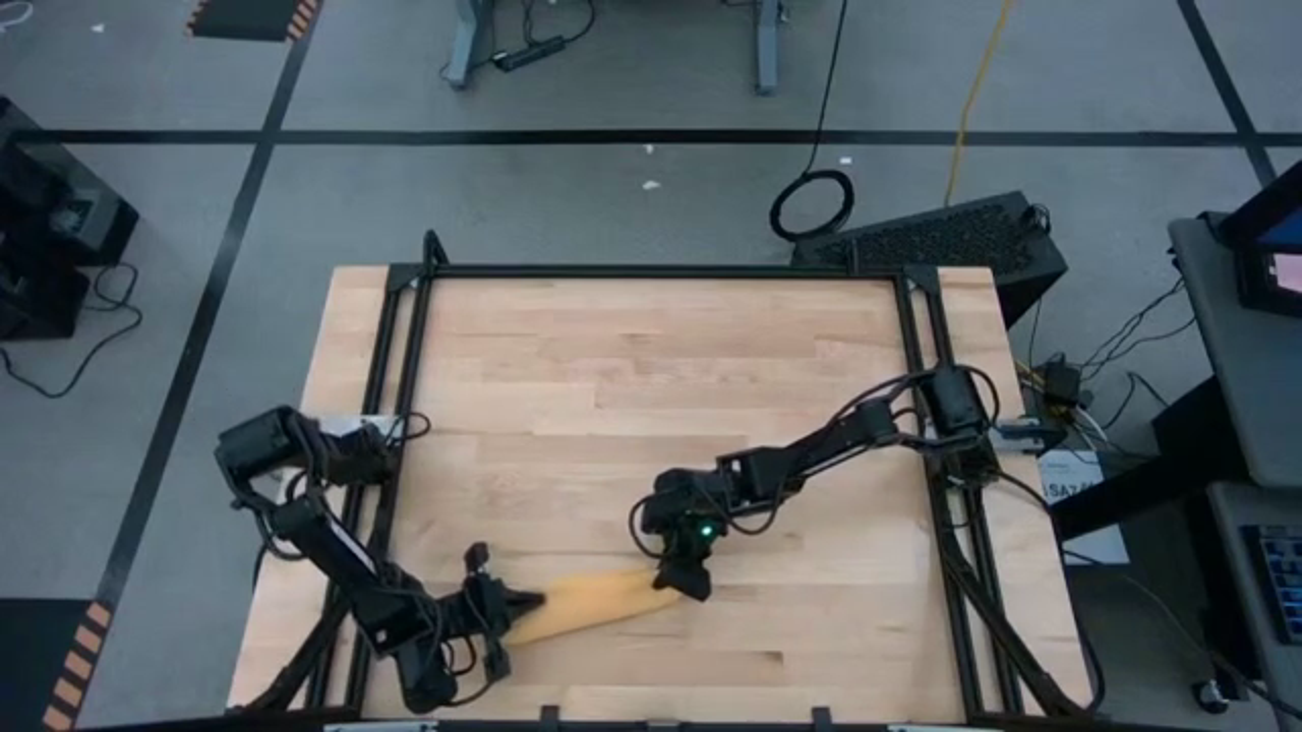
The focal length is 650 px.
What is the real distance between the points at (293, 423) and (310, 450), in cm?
3.2
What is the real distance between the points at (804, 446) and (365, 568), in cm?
52.3
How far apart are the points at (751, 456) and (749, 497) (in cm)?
5.2
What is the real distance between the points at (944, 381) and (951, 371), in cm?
2.3
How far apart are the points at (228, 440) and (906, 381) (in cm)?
70.9
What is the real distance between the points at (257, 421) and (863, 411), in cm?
63.5
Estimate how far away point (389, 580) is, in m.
0.762
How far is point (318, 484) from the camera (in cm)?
68.5
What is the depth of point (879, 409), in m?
0.705
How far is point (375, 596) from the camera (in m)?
0.747
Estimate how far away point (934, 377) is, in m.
0.701
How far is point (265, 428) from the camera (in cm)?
65.3
